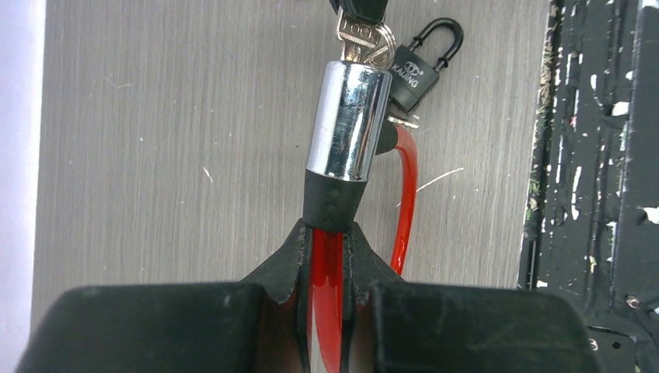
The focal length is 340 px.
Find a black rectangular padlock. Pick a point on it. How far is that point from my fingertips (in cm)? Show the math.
Where the fingertips would meet: at (323, 228), depth ~ 14.9 cm
Black rectangular padlock: at (415, 75), depth ~ 33.3 cm
Forward = object depth - fingertip depth = 33.3 - 14.9 = 18.4 cm
Right of the fingertips ~ 8.8 cm
Down from the fingertips ~ -13.0 cm
Total distance = sqrt(forward**2 + right**2 + down**2) = sqrt(18.4**2 + 8.8**2 + (-13.0)**2) = 24.2 cm
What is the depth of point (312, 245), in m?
0.125
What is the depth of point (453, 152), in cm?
34.8
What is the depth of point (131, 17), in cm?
47.4
